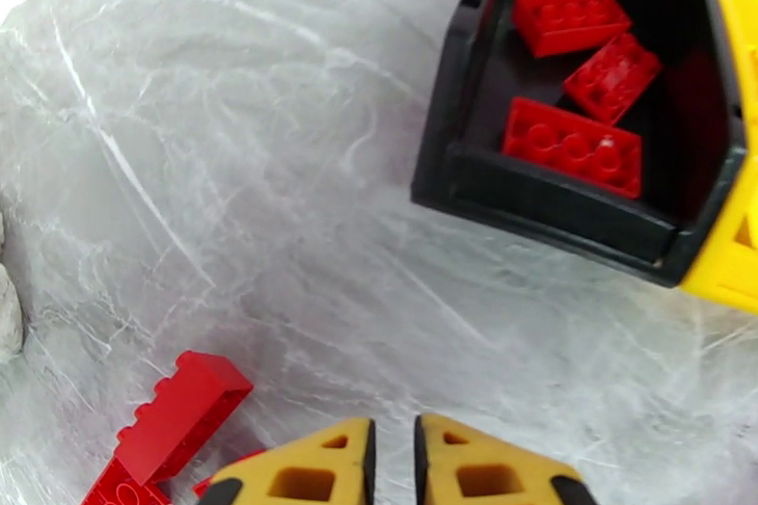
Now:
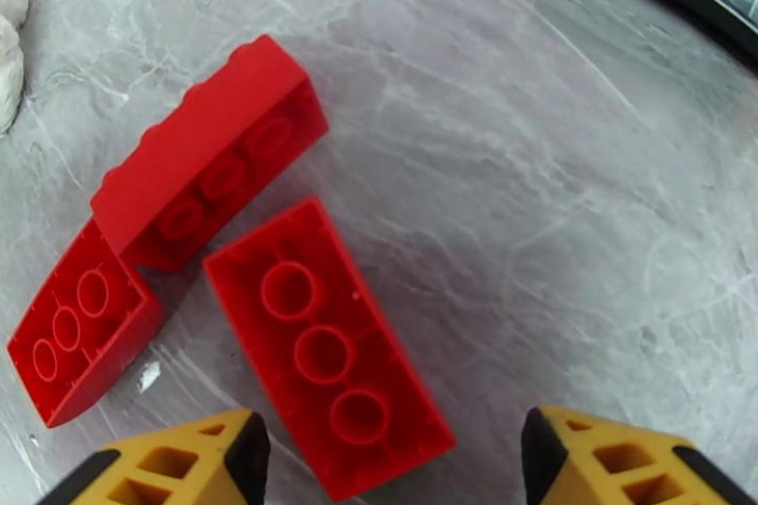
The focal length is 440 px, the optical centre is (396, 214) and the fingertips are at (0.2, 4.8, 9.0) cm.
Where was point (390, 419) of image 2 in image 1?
out of view
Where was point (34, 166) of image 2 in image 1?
[52, 387]
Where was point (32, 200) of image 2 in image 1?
[57, 412]
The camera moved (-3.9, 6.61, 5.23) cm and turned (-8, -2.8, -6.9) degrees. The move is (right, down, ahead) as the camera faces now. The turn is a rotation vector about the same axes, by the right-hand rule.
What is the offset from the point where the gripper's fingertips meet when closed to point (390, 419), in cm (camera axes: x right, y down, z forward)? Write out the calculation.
Match in image 1: out of view, so can't triangulate
Depth ≈ 8.5 cm
Right of the camera ≈ -0.1 cm
Down from the camera ≈ 4.3 cm
From the fingertips = (right, down, depth) - fingertips = (-0.1, 4.3, 8.5) - (0.2, 4.8, 9.0) = (-0.3, -0.5, -0.5) cm
Between the fingers? yes
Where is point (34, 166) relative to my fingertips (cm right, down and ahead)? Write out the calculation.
Match in image 1: (52, 387)
Lens distortion: too large to triangulate
Depth ≈ 12.8 cm
Right of the camera ≈ -14.7 cm
Down from the camera ≈ -2.0 cm
From the fingertips = (right, down, depth) - fingertips = (-14.7, -2.0, 12.8) - (0.2, 4.8, 9.0) = (-14.9, -6.8, 3.8) cm
Between the fingers? no
